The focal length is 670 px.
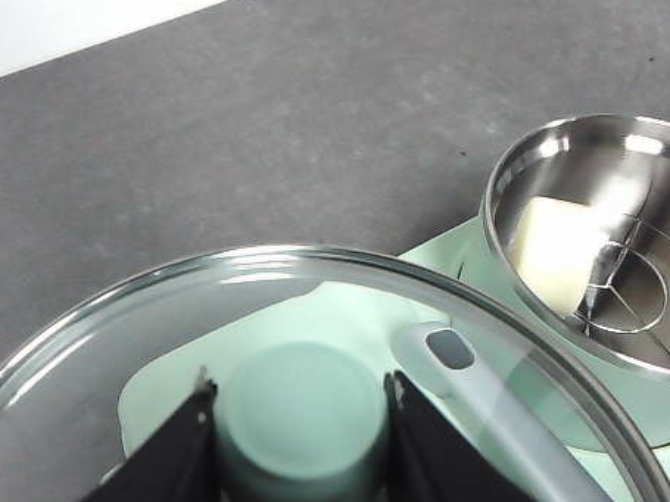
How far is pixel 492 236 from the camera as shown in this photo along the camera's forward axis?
323 mm

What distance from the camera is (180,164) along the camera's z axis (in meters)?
0.528

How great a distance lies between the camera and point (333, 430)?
103 mm

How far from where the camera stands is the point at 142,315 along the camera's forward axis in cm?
16.7

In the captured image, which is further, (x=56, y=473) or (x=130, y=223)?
(x=130, y=223)

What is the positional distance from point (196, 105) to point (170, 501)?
0.520m

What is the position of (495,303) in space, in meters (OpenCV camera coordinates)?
(0.042, 0.014, 0.178)

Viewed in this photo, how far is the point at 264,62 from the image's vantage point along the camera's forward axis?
607 mm

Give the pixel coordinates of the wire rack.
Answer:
[651,290]

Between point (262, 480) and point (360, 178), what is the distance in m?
0.440

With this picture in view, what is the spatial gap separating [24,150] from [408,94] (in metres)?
0.325

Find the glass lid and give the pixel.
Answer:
[84,386]

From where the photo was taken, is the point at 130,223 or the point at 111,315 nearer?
the point at 111,315

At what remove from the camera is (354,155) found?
543 mm

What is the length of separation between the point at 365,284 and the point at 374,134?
1.284 ft

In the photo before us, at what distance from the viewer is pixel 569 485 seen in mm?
156

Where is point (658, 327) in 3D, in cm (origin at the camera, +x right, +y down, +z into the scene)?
(17.5, 4.1, 37.4)

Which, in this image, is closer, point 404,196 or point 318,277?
point 318,277

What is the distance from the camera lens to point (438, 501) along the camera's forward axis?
84 millimetres
